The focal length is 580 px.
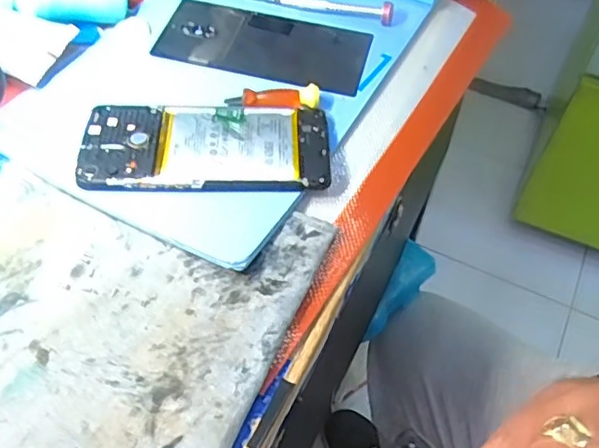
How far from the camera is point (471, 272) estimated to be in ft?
4.230

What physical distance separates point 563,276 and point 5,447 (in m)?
1.208

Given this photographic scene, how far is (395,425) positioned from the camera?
636 mm

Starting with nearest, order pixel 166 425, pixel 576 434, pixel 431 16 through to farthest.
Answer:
pixel 576 434 < pixel 166 425 < pixel 431 16

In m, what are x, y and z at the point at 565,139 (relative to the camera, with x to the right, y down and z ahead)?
(0.499, -0.158, 1.089)

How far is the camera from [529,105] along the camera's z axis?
1.569 meters

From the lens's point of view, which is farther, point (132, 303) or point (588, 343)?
point (588, 343)

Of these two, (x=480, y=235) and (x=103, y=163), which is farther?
(x=480, y=235)

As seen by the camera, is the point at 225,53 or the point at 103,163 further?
the point at 225,53

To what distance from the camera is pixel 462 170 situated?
141.5cm

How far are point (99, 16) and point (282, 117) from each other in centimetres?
18.1

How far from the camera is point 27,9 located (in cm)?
42.7

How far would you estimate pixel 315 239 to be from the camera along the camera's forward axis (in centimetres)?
35.2

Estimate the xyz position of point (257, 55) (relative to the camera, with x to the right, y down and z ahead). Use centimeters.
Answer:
(-3.1, -12.8, 44.1)

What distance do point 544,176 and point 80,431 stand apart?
3.600 ft

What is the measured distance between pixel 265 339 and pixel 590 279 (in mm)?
1130

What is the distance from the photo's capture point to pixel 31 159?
376mm

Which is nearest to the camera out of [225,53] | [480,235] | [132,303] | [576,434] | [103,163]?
[576,434]

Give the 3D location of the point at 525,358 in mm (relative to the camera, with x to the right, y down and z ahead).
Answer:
(214, 128, 552)

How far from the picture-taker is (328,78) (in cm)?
43.5

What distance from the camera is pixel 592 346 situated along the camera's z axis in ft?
3.866

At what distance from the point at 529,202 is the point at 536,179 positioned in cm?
6.7

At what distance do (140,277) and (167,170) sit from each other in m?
0.071
